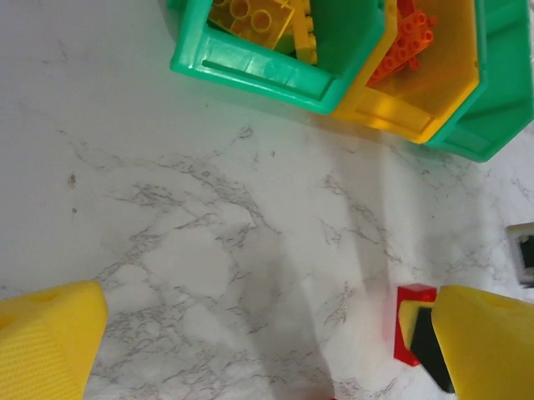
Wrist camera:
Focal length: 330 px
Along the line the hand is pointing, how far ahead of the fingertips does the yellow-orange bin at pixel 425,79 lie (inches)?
About 10.0 in.
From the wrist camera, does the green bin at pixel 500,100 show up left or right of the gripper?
Right.
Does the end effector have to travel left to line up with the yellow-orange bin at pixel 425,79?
No.
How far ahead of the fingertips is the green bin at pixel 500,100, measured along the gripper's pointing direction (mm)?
About 301 mm.
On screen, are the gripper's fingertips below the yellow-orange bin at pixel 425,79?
Yes.
